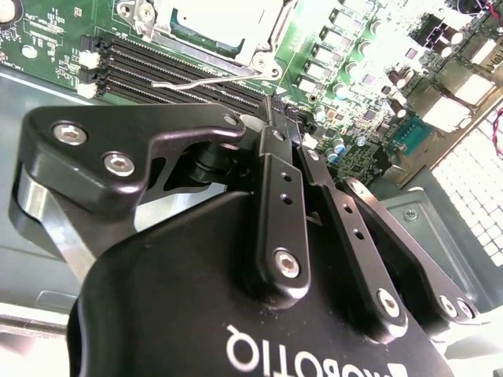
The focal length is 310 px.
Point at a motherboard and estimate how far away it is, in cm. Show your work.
Pixel: (371, 74)
Edges: (75, 91), (491, 91)
Apparent size = 491 - 75 = 416 px
Actual size ~ 24.6 cm
Distance from the camera = focal length * actual size / apparent size = 310 * 24.6 / 416 = 18.3 cm
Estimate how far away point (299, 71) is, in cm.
19.9
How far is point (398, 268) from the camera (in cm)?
10.6
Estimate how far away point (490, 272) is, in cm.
15.1
